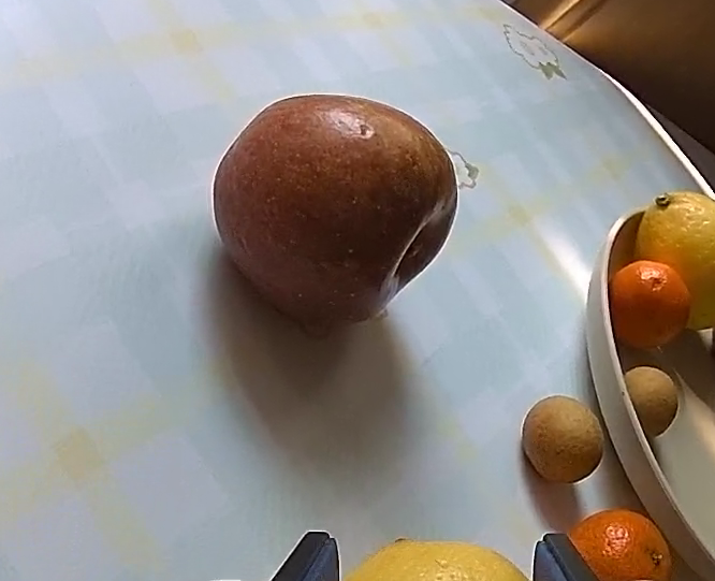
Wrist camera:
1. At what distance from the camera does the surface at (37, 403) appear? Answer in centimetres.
The distance from the camera to the surface at (37, 403) comes out to 17.1 centimetres.
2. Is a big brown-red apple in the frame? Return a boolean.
True
